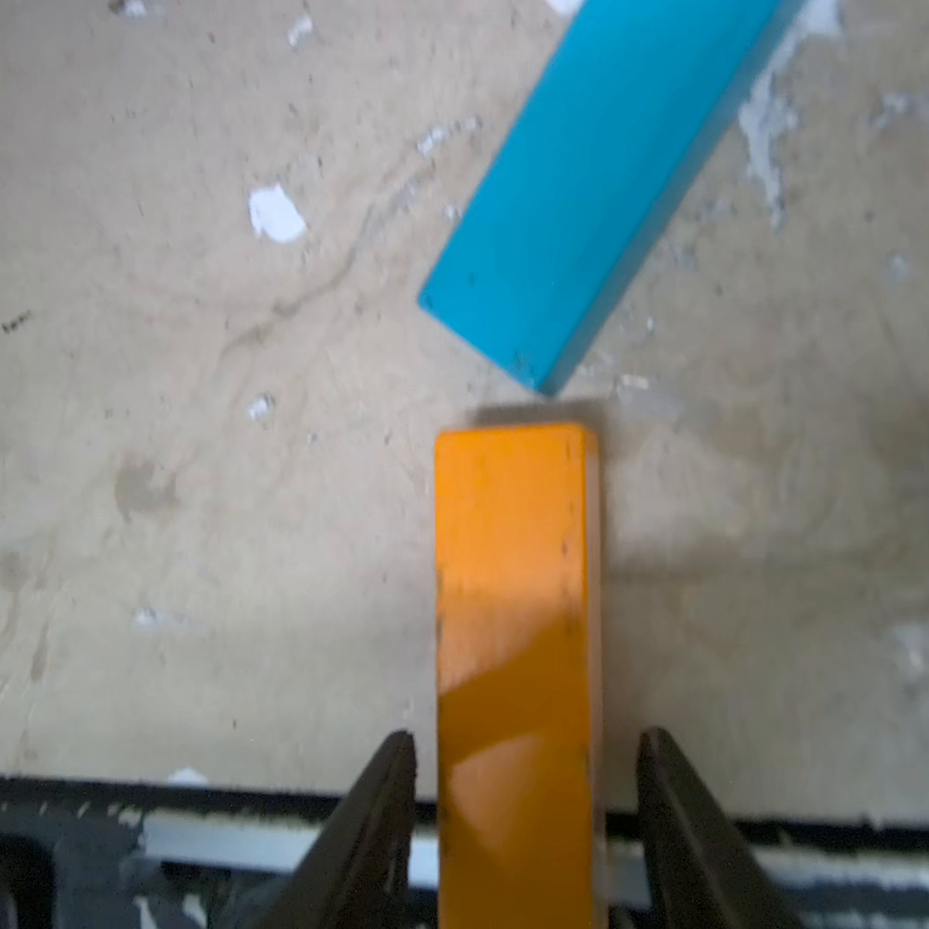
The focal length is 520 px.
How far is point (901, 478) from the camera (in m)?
0.087
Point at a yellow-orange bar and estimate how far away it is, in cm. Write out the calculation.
Position in the image: (514, 478)
Opposite edges: (437, 678), (598, 675)
Size in pixels = sqrt((598 - 437)^2 + (678 - 675)^2) = 161 px
Physical size: about 2.8 cm
Distance = focal length * physical size / size in pixels = 520 * 2.8 / 161 = 9.0 cm
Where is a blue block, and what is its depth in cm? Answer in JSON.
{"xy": [648, 75], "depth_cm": 8.5}
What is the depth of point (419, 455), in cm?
11.3
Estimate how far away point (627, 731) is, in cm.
10.0
